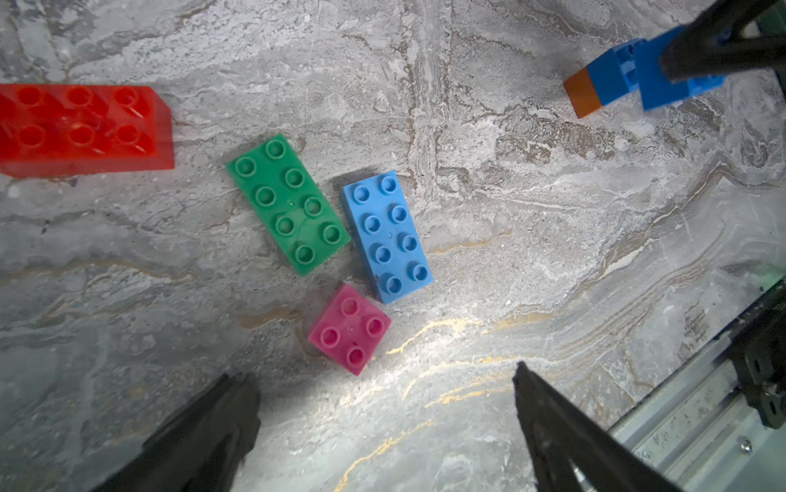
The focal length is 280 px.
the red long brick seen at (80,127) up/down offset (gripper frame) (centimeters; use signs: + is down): -7
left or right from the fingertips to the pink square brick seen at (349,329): left
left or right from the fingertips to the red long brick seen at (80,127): left
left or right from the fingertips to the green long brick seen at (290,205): left
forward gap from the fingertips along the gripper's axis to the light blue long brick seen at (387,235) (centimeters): 7
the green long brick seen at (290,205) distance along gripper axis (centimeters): 7
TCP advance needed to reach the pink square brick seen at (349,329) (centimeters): 4
